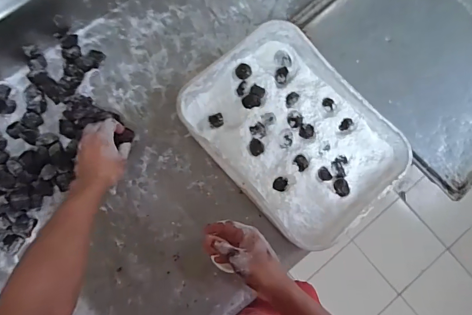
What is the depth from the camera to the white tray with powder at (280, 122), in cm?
67.1
